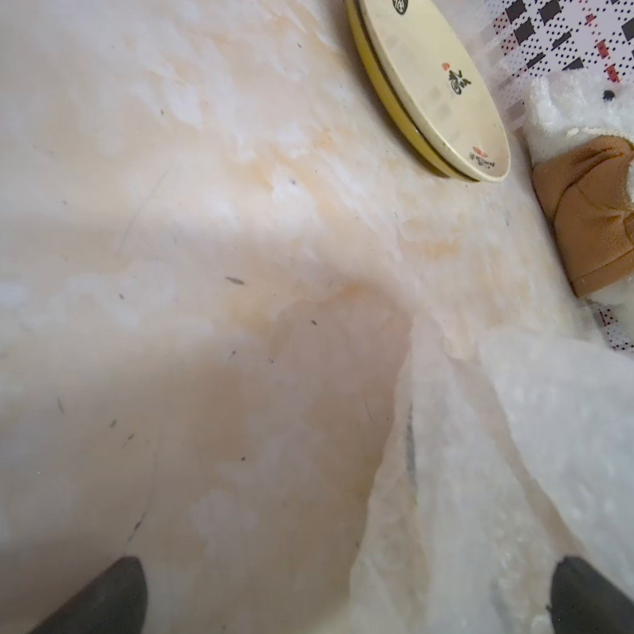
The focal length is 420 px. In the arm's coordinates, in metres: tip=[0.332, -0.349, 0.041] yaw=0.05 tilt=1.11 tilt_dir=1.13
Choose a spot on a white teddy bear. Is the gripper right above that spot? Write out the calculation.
White teddy bear: pixel (609, 212)
Where the gripper would land: (268, 577)
Offset right in the image ≈ 0.299 m
Offset up in the image ≈ 0.262 m
Image right, in the arm's axes = (cos(yaw), sin(yaw)) = (cos(0.05), sin(0.05)) = (0.999, 0.050)
Image up, in the arm's axes = (-sin(yaw), cos(yaw)) = (-0.050, 0.999)
Move = offset right × image right + offset up × image up = 0.299 × (0.999, 0.050) + 0.262 × (-0.050, 0.999) = (0.286, 0.277) m
Goal = tip + move = (0.332, -0.349) + (0.286, 0.277) = (0.618, -0.072) m
Length of the move = √(0.286² + 0.277²) = 0.398 m
Lined up (within 0.02 m)? 0.398 ≥ 0.02, so no
